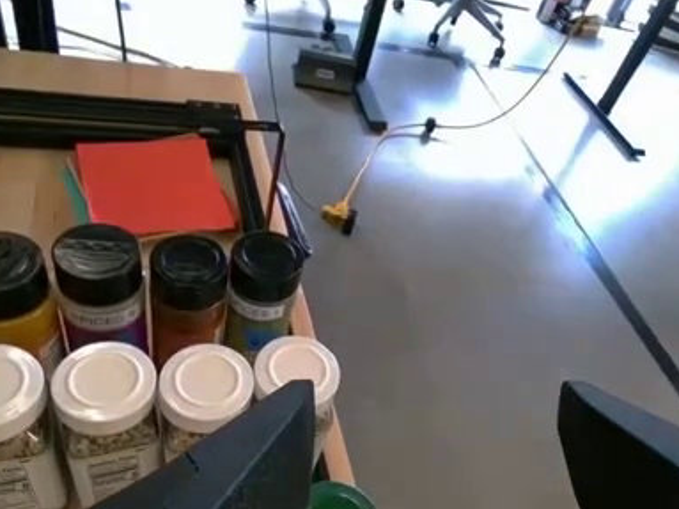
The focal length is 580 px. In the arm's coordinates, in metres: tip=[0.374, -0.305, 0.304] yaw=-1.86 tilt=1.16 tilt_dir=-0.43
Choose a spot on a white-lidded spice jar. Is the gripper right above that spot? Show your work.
White-lidded spice jar: at (105, 380)
Where the gripper would land: below the picture
Offset right in the picture ≈ -0.097 m
Offset up in the picture ≈ 0.096 m
Picture right, in the arm's axes = (cos(yaw), sin(yaw)) = (cos(-1.86), sin(-1.86)) = (-0.285, -0.958)
Picture up, in the arm's axes = (-sin(yaw), cos(yaw)) = (0.958, -0.285)
Move = offset right × picture right + offset up × picture up = -0.097 × (-0.285, -0.958) + 0.096 × (0.958, -0.285) = (0.120, 0.066) m
Goal = tip + move = (0.374, -0.305) + (0.120, 0.066) = (0.494, -0.239) m
Length of the move = √(0.120² + 0.066²) = 0.137 m
Lined up (within 0.02 m)? 0.137 ≥ 0.02, so no
